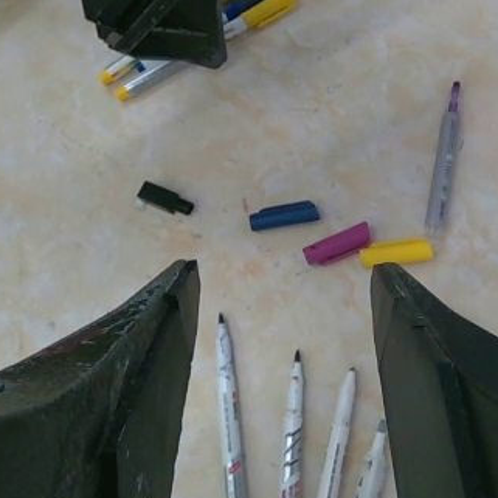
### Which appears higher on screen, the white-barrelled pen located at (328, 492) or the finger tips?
The finger tips

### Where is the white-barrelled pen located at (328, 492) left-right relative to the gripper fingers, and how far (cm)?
Right by 1.7 cm

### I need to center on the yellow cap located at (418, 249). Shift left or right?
Right

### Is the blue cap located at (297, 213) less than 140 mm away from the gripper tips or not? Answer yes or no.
No

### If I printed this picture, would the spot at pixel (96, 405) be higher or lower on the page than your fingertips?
Lower

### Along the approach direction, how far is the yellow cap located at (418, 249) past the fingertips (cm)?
12.0 cm

